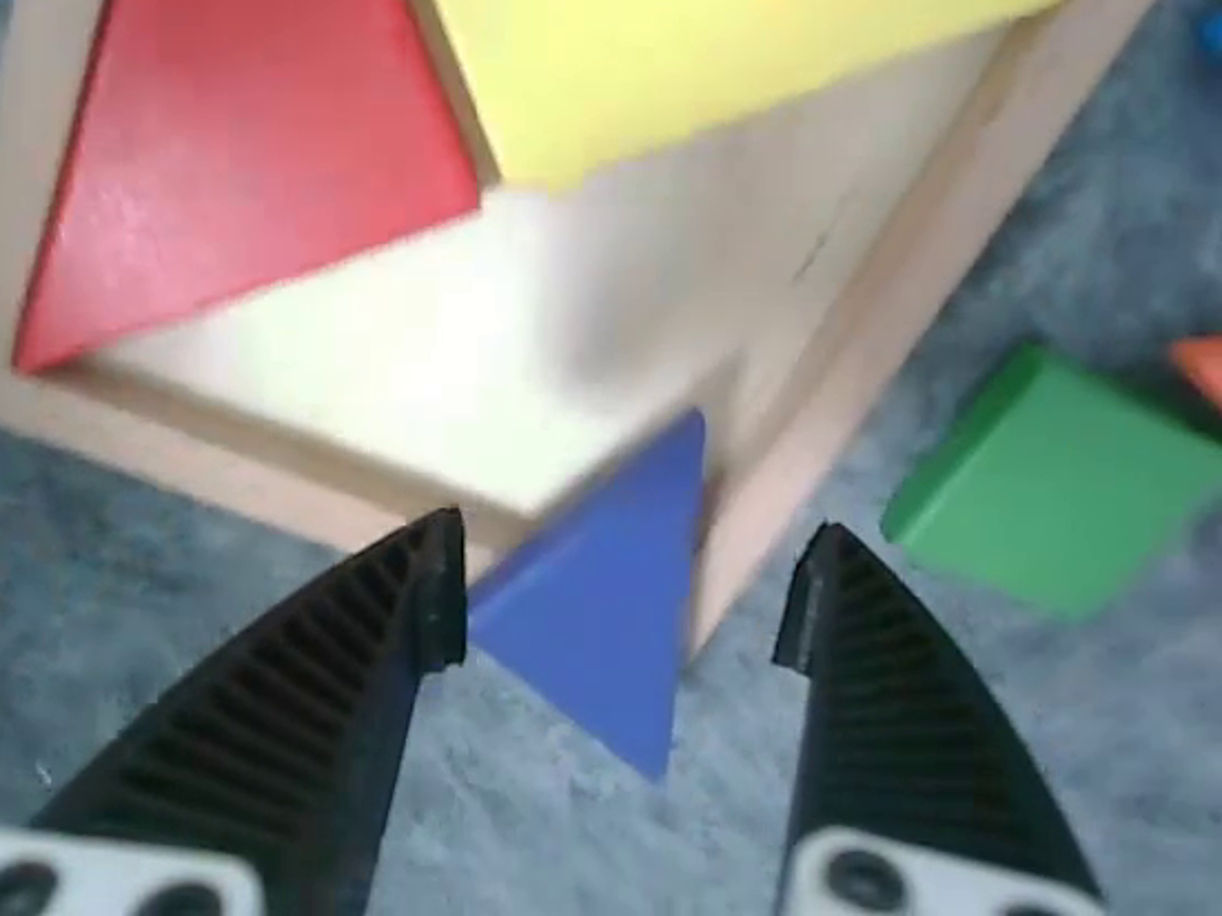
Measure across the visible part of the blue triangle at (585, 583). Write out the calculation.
Physical size ≈ 3.0 cm
Endpoints: (493, 571), (688, 597)
Apparent size = √((688 - 493)² + (597 - 571)²) = 197 px
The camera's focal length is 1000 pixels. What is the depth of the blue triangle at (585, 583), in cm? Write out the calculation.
Distance from the camera = focal length × physical size / apparent size = 1000 × 3.0 / 197 = 15.2 cm
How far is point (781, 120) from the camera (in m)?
0.129
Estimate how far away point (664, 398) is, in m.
0.149
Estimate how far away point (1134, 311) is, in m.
0.144
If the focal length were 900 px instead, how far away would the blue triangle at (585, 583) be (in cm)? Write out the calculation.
Distance from the camera = focal length × physical size / apparent size = 900 × 3.0 / 197 = 13.7 cm
